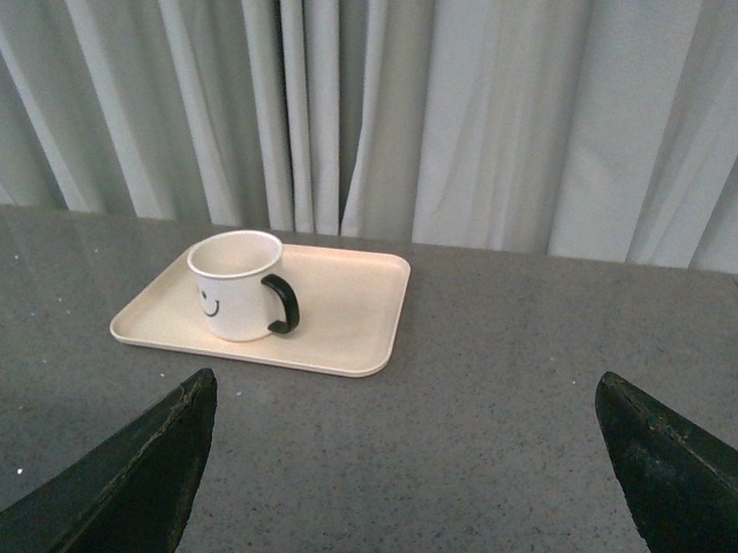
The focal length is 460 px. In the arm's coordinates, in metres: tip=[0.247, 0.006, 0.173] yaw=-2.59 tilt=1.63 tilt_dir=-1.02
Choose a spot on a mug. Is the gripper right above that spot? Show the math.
Mug: pixel (245, 294)
Spot straight below the gripper: below the picture
Error right in the picture ≈ -0.131 m
Error up in the picture ≈ 0.305 m
Picture right, in the arm's axes = (cos(yaw), sin(yaw)) = (cos(-2.59), sin(-2.59)) = (-0.852, -0.524)
Picture up, in the arm's axes = (-sin(yaw), cos(yaw)) = (0.524, -0.852)
Move = error right × picture right + error up × picture up = -0.131 × (-0.852, -0.524) + 0.305 × (0.524, -0.852) = (0.271, -0.191) m
Goal = tip + move = (0.247, 0.006) + (0.271, -0.191) = (0.518, -0.185) m
Distance to move = √(0.271² + (-0.191)²) = 0.332 m
Lined up (within 0.02 m)? 0.332 ≥ 0.02, so no
